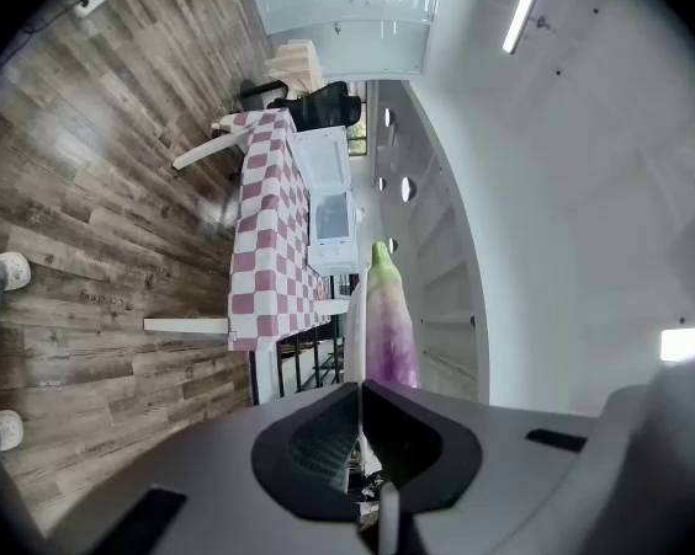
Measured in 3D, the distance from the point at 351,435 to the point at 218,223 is 161 cm.
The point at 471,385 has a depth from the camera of 302 cm.
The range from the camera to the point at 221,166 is 124 cm.
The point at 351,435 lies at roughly 9 cm from the camera.
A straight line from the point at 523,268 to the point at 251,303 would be 237 cm long.
